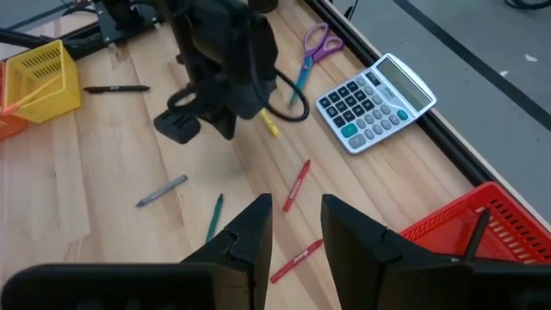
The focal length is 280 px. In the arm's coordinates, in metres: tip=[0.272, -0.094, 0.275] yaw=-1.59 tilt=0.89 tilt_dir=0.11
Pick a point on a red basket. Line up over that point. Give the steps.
Red basket: at (515, 241)
Spot straight below the gripper: (315, 281)
Offset right in the image ≈ 0.238 m
Offset up in the image ≈ 0.039 m
Image right, in the arm's axes = (cos(yaw), sin(yaw)) = (cos(-1.59), sin(-1.59)) = (-0.019, -1.000)
Image up, in the arm's axes = (-sin(yaw), cos(yaw)) = (1.000, -0.019)
Move = offset right · image right + offset up · image up = 0.238 · (-0.019, -1.000) + 0.039 · (1.000, -0.019) = (0.034, -0.239) m
Goal = tip + move = (0.272, -0.094) + (0.034, -0.239) = (0.306, -0.333) m
Distance to move = √(0.034² + (-0.239)²) = 0.241 m
Lined up to begin with (within 0.02 m)? 0.241 ≥ 0.02, so no
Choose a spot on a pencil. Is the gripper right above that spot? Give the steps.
Pencil: at (220, 197)
Spot straight below the gripper: (315, 281)
Offset right in the image ≈ -0.132 m
Offset up in the image ≈ 0.116 m
Image right, in the arm's axes = (cos(yaw), sin(yaw)) = (cos(-1.59), sin(-1.59)) = (-0.019, -1.000)
Image up, in the arm's axes = (-sin(yaw), cos(yaw)) = (1.000, -0.019)
Move = offset right · image right + offset up · image up = -0.132 · (-0.019, -1.000) + 0.116 · (1.000, -0.019) = (0.119, 0.130) m
Goal = tip + move = (0.272, -0.094) + (0.119, 0.130) = (0.391, 0.036) m
Distance to move = √(0.119² + 0.130²) = 0.176 m
Lined up (within 0.02 m)? 0.176 ≥ 0.02, so no
